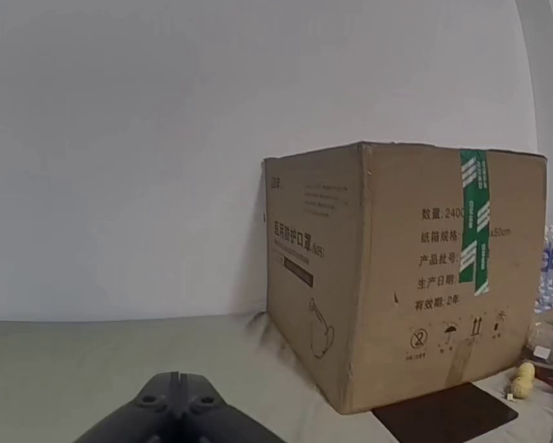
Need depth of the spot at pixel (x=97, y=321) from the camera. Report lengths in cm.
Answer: About 100.5 centimetres.
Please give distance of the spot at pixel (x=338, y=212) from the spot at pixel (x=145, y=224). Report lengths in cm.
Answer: Roughly 64.2 centimetres in a straight line.
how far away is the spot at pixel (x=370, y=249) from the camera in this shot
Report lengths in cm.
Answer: It's 61.2 centimetres away.
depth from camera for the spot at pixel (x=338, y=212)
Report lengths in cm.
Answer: Approximately 69.1 centimetres.
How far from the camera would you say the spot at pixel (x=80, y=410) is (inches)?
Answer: I'd say 22.3 inches.
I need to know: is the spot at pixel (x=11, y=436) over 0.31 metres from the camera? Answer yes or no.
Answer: yes
